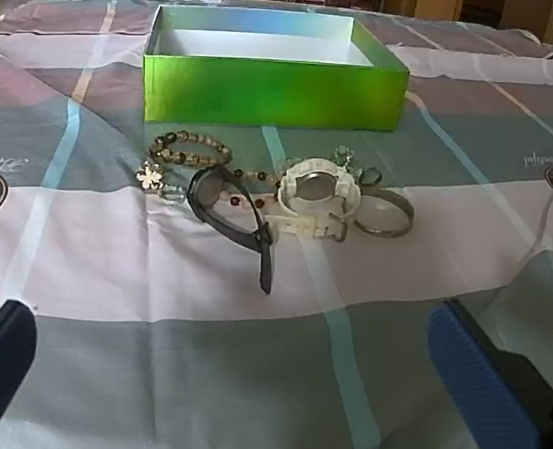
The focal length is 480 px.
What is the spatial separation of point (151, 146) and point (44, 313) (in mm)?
206

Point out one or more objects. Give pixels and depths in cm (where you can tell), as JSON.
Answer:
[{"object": "open green box", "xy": [274, 78], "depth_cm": 45.6}, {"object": "metal bangle", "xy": [380, 214]}, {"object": "flower brooch", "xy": [154, 175], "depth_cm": 38.2}, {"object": "black watch", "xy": [230, 210], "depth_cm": 37.6}, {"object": "white watch", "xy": [313, 195], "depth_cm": 39.8}, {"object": "beaded bracelet", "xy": [189, 148]}]

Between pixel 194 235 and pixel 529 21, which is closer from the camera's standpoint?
pixel 194 235

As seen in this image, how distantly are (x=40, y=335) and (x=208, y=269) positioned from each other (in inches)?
4.74

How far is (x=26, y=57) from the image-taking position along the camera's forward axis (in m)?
0.577

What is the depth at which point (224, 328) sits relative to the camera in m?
0.287

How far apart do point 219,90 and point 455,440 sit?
37.0cm

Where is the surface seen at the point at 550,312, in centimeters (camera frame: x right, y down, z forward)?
(20.9, 7.2, 31.9)

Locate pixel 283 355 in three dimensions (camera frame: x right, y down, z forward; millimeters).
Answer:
(5, 78, 277)

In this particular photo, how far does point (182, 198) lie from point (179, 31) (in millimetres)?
329

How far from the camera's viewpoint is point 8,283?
28.1cm

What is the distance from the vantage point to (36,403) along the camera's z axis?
22.3 cm

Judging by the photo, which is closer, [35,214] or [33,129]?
[35,214]

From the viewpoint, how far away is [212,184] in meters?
0.398

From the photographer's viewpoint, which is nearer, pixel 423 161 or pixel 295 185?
pixel 295 185

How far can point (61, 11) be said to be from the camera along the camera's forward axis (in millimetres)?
752

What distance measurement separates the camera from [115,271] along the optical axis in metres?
0.308

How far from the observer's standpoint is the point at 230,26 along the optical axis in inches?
23.87
